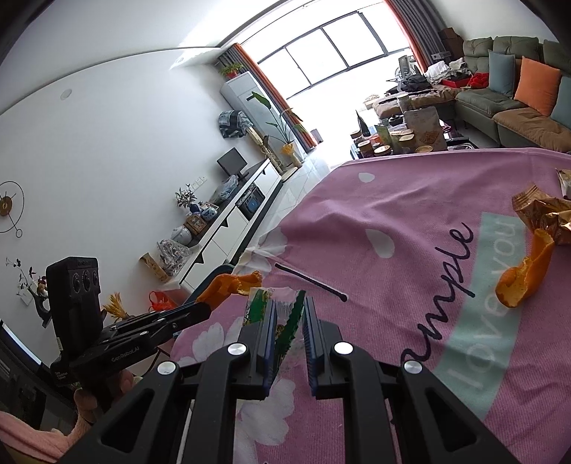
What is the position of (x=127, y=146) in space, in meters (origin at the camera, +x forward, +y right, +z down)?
(1.688, -1.501, -0.851)

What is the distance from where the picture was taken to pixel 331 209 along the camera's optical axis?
28.0cm

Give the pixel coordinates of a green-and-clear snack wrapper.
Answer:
(282, 324)

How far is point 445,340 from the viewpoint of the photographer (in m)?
0.10

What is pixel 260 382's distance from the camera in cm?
6.0

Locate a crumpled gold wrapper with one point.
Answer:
[549,216]

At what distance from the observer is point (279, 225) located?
0.33 metres

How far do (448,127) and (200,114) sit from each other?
2.74 meters

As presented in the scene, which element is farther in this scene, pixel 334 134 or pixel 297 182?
pixel 334 134

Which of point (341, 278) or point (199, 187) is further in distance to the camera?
point (199, 187)

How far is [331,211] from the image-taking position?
270 mm

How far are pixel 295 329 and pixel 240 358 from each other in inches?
1.81

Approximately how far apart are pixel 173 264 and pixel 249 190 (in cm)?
112.8

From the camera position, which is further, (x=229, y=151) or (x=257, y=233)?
(x=229, y=151)

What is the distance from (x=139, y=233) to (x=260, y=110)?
2.35 metres

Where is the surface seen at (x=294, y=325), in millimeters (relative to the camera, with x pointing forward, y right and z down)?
(109, 4, 47)

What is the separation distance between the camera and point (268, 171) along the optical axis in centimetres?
278.9

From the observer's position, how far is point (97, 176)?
141.9 centimetres

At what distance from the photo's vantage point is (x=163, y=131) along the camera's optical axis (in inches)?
81.03
